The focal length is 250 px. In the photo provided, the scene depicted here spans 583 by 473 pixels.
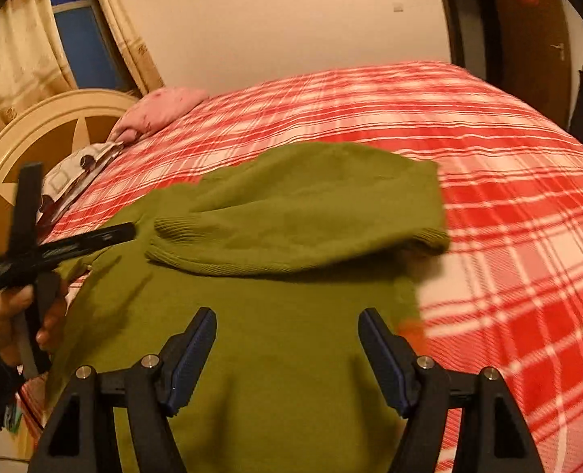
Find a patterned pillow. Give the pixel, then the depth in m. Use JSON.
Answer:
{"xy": [77, 173], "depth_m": 0.681}

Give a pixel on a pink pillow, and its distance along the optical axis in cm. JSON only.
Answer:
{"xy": [162, 108], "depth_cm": 100.0}

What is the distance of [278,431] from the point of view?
0.361 feet

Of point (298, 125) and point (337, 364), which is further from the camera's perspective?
point (298, 125)

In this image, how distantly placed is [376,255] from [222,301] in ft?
0.42

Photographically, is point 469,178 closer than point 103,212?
Yes

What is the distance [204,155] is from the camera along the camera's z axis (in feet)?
1.59

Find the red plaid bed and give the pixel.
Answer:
(506,177)

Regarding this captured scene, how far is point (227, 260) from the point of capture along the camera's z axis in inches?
8.79

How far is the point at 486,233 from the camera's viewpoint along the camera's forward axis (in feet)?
0.57

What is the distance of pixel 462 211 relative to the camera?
0.660ft

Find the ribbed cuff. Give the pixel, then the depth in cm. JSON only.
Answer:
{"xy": [179, 226], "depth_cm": 26.4}

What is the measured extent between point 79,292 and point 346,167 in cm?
40.1

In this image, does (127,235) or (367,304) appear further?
(127,235)

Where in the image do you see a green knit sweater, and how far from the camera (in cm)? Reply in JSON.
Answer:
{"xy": [284, 298], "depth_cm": 17.9}

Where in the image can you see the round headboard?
[21, 149]

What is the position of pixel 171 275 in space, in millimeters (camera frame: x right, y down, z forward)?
(-123, 39, 232)

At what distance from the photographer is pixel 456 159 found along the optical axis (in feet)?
0.86

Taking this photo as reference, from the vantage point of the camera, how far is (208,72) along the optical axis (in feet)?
5.09

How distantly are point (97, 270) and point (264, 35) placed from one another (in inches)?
77.53

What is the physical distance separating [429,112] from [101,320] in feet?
2.03

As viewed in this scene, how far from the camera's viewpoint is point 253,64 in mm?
1586

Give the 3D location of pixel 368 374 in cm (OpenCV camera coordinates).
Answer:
(4.5, 8.0, 12.4)
